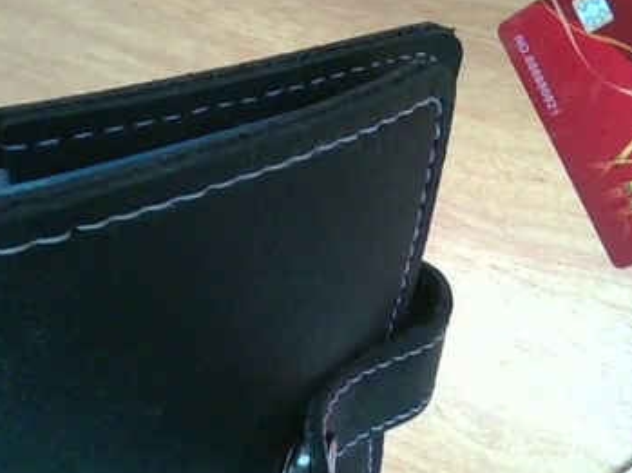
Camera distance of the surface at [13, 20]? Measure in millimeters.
I'd estimate 338 mm.

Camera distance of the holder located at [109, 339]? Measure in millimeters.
I'd estimate 72 mm.

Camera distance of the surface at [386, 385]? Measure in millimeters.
I'd estimate 111 mm.

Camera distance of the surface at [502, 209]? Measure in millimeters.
I'd estimate 237 mm.

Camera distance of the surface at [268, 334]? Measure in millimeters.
I'd estimate 89 mm.

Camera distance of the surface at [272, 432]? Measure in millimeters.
I'd estimate 99 mm.

